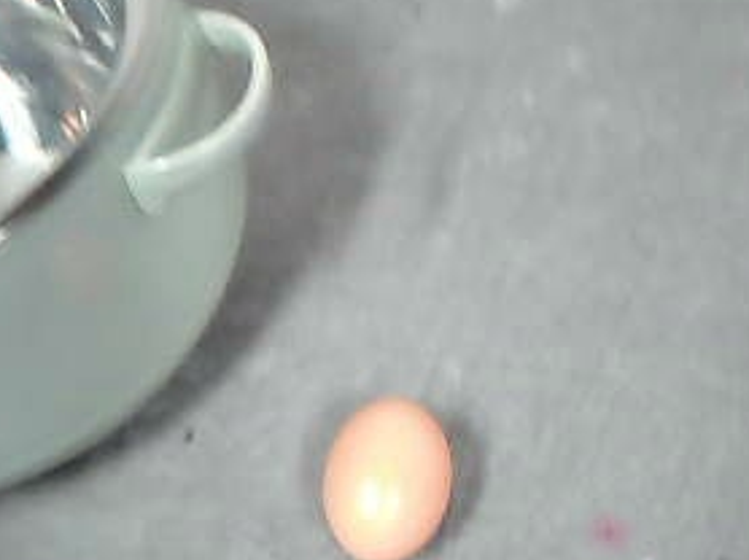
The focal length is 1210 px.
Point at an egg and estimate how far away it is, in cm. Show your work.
Location: (392, 461)
Edges: (324, 480), (451, 480)
Size in the image = 451 - 324 = 127 px
True size: about 4.2 cm
Depth = focal length * true size / size in the image = 1210 * 4.2 / 127 = 40.0 cm
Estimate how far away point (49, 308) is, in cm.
38.8
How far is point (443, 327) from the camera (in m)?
0.468
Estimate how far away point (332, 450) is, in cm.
45.0
